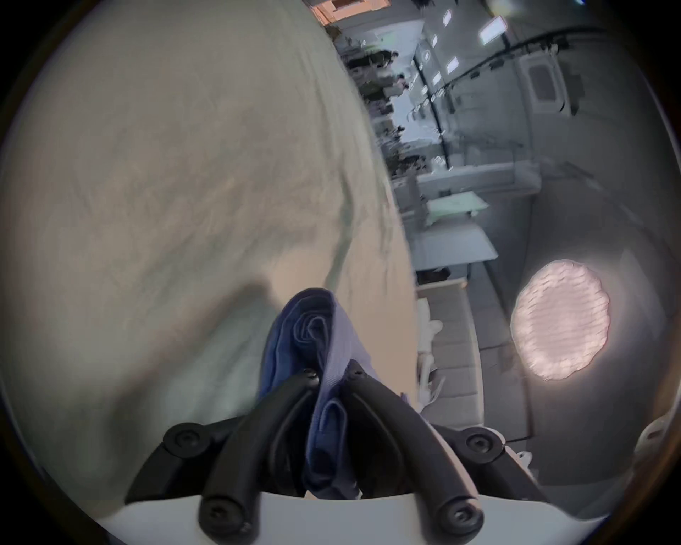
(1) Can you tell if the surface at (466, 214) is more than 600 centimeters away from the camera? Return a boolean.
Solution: false
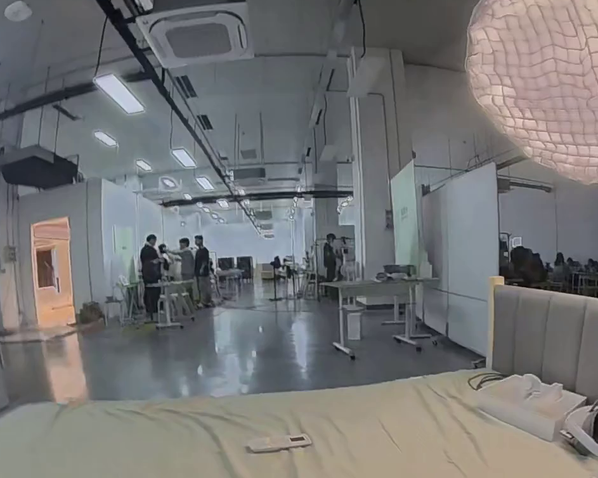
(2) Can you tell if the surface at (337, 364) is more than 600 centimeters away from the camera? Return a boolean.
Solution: false
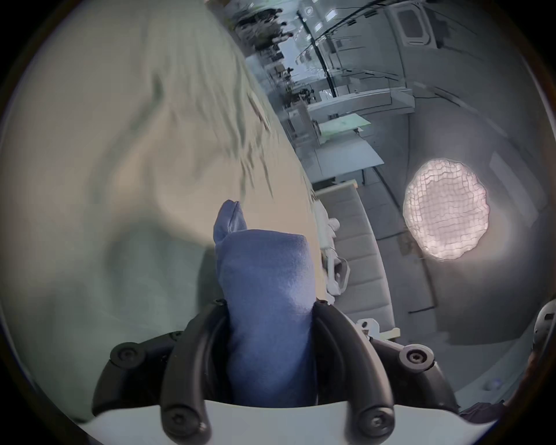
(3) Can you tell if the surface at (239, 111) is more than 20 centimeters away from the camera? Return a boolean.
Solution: true
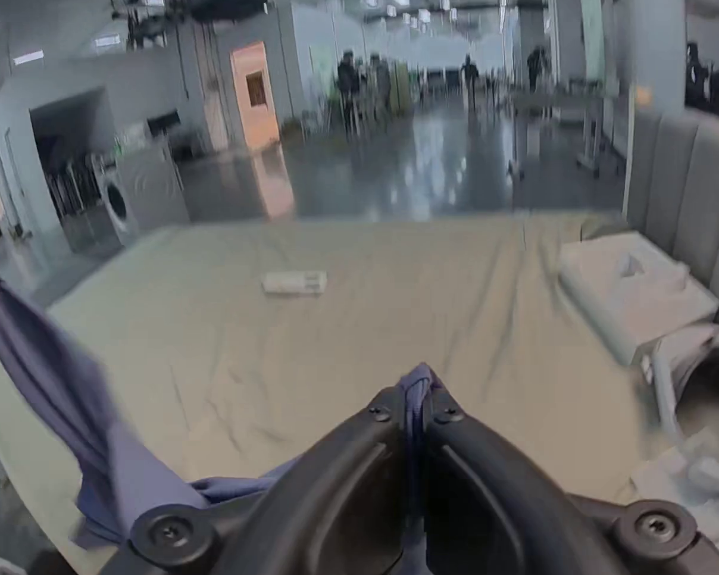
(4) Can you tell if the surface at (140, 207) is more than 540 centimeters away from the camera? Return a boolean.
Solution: false
